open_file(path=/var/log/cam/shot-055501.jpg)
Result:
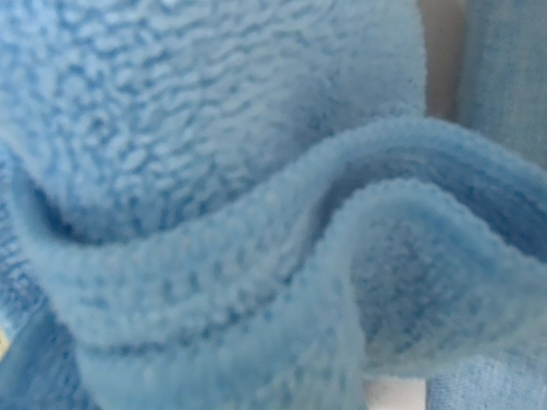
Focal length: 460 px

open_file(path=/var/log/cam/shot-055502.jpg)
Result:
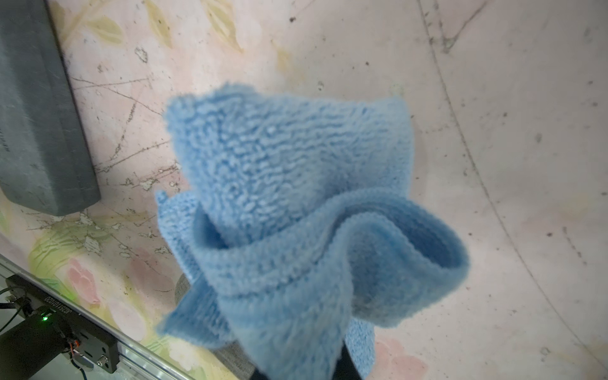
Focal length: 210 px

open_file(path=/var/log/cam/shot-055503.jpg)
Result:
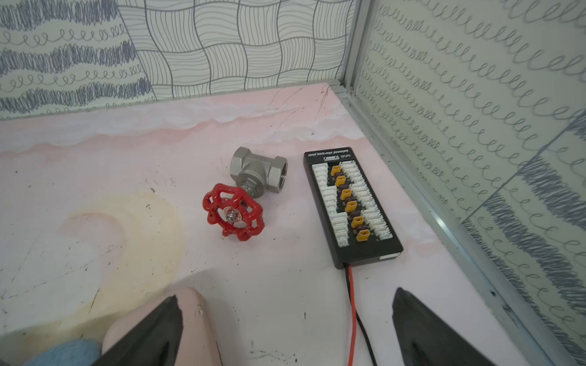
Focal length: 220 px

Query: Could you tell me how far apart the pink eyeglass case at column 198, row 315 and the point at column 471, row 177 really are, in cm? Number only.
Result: 35.0
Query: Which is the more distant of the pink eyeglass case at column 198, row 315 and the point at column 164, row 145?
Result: point at column 164, row 145
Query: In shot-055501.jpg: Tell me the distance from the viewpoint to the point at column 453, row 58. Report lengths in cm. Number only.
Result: 12.3
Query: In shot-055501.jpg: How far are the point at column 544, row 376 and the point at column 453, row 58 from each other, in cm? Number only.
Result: 7.7
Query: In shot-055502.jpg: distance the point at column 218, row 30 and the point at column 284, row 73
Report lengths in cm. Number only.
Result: 4.3
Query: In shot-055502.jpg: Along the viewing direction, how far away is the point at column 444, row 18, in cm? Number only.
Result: 8.7
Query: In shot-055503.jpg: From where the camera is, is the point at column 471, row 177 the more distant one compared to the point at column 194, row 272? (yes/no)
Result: yes
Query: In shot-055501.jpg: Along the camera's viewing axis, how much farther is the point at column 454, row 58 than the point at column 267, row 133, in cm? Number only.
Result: 5.8
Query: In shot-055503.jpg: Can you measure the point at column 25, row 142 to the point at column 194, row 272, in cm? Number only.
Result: 33.6
